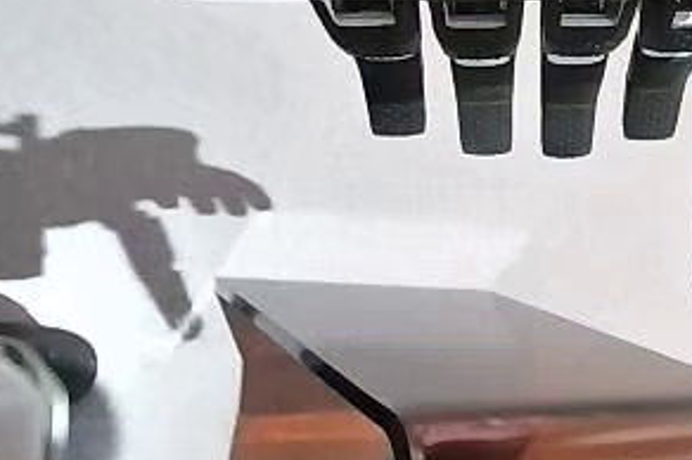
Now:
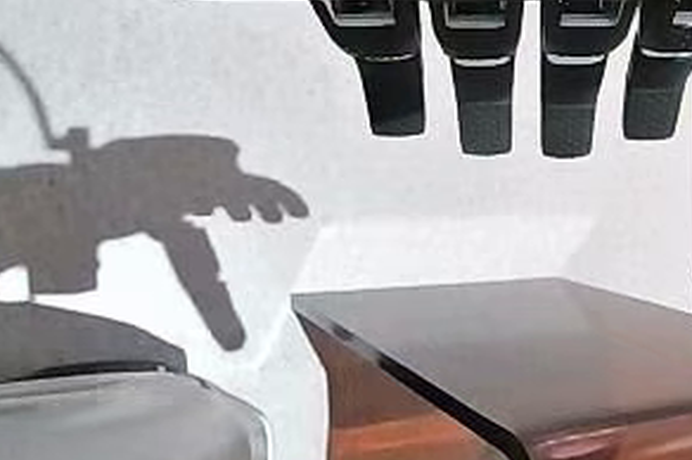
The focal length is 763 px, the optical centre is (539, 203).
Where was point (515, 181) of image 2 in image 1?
[454, 190]
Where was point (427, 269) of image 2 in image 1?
[357, 267]
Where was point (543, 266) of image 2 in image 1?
[473, 277]
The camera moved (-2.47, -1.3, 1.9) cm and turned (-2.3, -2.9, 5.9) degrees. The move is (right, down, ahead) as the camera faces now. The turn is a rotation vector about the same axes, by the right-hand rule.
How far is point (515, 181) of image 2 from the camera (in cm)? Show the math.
Match in image 1: (454, 190)
Lens distortion: small
With the camera's turn undone = (454, 190) rotated by (2.3, 2.9, -5.9) degrees = (490, 166)
Disparity in x = 490 − 515 = -25 px
Pixels from centre = 490 − 539 = -49 px
Depth = (focal length × move right − pixels from centre × move ahead) / disparity = (763 × (-2.47) − (-49) × 1.9) / (-25) = (-1884.61 − (-93.1)) / (-25) = -1791.51 / (-25) = 71.7 cm
